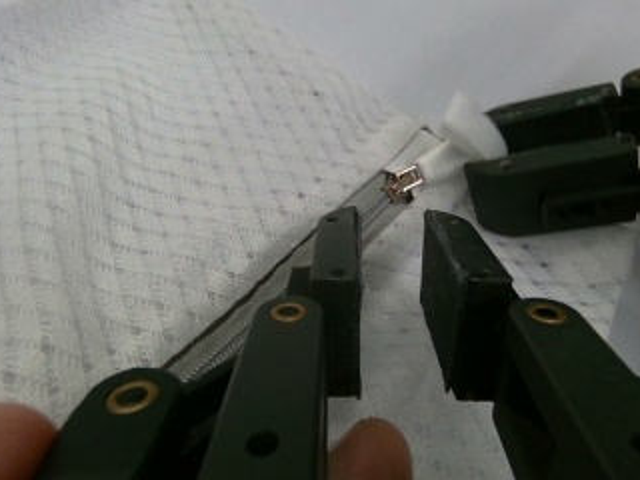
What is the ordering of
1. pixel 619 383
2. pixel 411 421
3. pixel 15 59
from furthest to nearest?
pixel 15 59 → pixel 411 421 → pixel 619 383

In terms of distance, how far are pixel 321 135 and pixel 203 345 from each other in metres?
0.074

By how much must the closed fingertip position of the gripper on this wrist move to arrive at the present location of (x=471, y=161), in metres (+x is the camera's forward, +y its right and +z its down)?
(0.011, 0.026, -0.029)

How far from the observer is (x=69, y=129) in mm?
126

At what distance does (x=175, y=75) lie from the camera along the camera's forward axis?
143 millimetres

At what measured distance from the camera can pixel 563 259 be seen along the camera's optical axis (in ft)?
0.406

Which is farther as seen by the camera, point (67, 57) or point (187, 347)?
point (67, 57)

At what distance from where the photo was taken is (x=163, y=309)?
100 mm

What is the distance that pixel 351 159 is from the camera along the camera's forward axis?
0.415ft

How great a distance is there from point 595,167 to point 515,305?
6.3 centimetres

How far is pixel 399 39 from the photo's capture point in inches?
6.73

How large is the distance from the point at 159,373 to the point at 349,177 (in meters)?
0.075

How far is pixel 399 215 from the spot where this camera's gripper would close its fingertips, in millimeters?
13

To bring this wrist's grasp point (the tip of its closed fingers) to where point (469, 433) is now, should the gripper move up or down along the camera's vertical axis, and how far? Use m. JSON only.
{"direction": "down", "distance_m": 0.036}

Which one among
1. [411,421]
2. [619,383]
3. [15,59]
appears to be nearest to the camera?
[619,383]

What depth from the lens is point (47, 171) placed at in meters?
0.119

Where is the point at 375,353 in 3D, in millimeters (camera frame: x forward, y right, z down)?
(97, 13, 25)

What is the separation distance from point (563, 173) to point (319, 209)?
66mm

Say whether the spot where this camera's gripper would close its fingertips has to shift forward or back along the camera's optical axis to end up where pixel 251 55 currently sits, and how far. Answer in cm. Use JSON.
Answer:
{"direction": "forward", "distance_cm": 3.6}

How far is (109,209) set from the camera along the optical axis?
4.70 inches

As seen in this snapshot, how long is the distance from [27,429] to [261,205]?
0.070 meters

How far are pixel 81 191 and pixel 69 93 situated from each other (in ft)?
0.117

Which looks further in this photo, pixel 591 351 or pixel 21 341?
pixel 21 341

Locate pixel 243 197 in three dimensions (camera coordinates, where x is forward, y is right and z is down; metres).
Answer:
(0.118, -0.020, -0.012)

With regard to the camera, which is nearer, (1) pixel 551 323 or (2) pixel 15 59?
(1) pixel 551 323

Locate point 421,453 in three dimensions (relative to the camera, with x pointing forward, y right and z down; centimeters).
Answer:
(9.0, 2.1, 4.5)

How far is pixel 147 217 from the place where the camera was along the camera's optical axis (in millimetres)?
121
